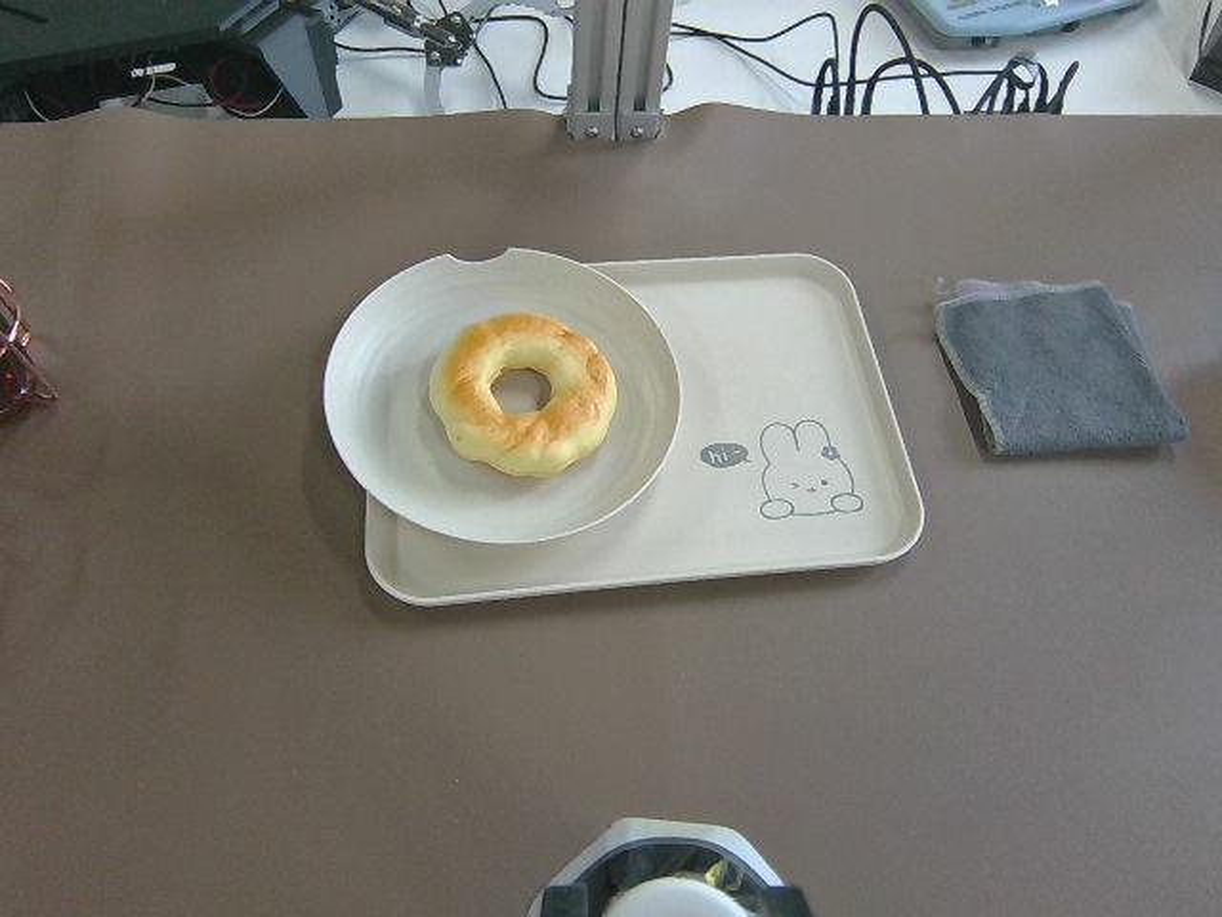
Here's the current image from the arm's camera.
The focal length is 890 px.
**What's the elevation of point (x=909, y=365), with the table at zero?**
0 millimeters

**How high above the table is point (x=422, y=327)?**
17 millimeters

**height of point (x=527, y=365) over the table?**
23 millimeters

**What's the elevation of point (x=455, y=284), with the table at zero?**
23 millimeters

